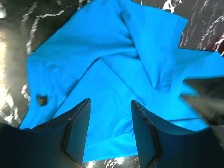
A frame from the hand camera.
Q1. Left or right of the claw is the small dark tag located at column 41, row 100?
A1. Hmm, left.

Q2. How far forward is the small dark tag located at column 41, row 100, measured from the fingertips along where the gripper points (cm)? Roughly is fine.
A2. It's 4 centimetres.

